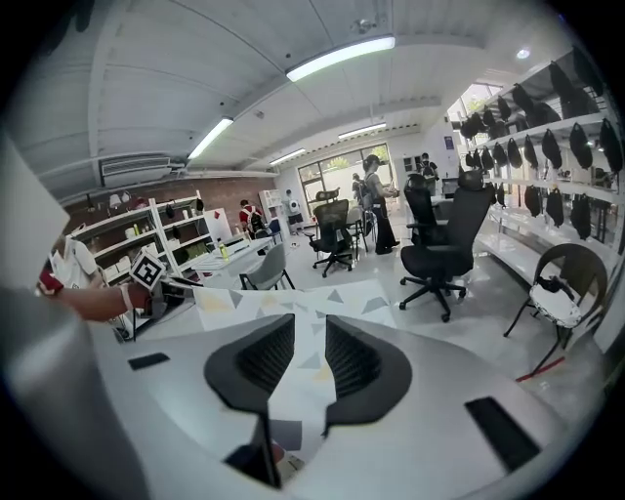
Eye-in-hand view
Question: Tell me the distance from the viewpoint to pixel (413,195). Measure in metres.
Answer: 1.290

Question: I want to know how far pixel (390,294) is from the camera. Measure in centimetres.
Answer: 138.5

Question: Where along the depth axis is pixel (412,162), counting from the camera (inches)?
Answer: 135.5

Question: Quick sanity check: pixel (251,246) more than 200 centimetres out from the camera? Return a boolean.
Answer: false

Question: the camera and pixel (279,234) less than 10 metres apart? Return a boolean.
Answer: true

